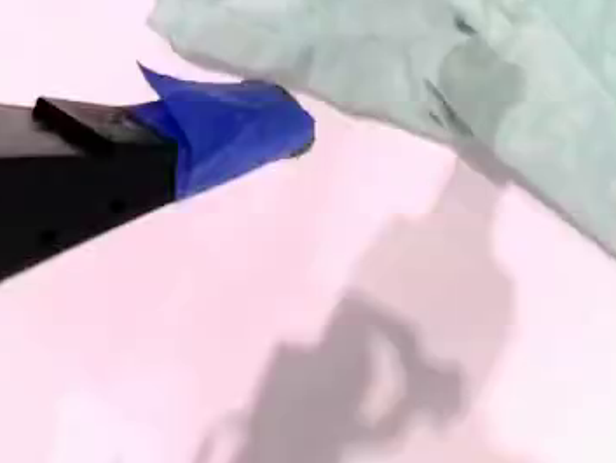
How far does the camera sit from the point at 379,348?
0.553 ft

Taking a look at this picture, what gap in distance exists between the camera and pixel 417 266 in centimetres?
16.2

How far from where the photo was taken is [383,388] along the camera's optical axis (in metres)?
0.169

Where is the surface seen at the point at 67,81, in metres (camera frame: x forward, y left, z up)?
(0.237, 0.074, 0.052)

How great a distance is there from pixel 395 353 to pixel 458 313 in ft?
0.060

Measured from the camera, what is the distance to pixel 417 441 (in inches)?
6.46

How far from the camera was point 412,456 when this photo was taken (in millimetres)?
164

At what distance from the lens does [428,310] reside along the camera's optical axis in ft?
0.530

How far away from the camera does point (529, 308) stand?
149 millimetres

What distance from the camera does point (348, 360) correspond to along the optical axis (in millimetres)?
173

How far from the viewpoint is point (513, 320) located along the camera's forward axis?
15.1cm

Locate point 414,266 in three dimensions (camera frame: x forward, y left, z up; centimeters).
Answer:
(16.3, -2.3, -0.8)

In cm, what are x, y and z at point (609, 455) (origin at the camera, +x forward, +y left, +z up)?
(14.1, -5.5, -4.4)
